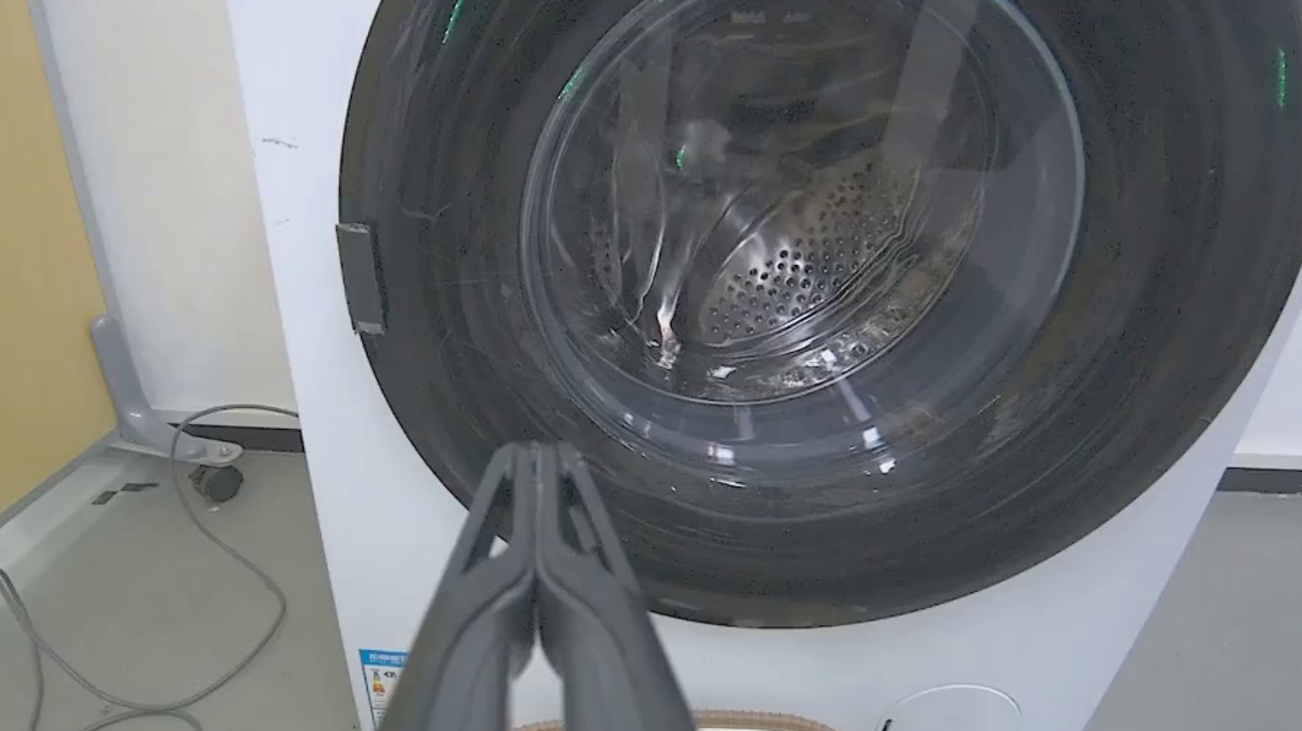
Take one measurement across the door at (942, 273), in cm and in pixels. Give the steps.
Actual span ~ 48.3 cm
Endpoints: (342, 273), (1295, 273)
Apparent span = 1295 - 342 = 953 px
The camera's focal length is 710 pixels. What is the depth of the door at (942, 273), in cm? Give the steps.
Distance = focal length * actual span / apparent span = 710 * 48.3 / 953 = 36.0 cm
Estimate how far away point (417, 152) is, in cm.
36.5
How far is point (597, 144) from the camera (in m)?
0.403
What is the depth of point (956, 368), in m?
0.440
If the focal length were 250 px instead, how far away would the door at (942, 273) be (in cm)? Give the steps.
Distance = focal length * actual span / apparent span = 250 * 48.3 / 953 = 12.7 cm
